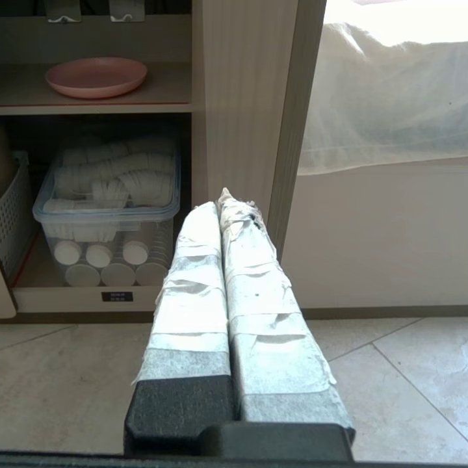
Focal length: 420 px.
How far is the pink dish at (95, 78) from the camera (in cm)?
82.3
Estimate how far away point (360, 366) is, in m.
0.905
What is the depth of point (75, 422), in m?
0.813
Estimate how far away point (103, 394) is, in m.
0.861
